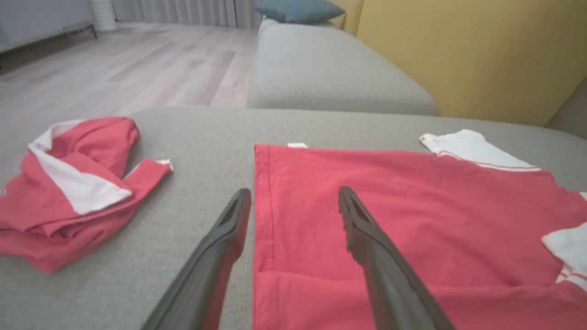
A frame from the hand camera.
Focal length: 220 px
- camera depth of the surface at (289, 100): 59 centimeters.
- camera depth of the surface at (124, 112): 111 centimeters.
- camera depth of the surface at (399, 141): 36 centimeters.
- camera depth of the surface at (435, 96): 72 centimeters.
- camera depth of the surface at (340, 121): 41 centimeters.
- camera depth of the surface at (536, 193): 27 centimeters.
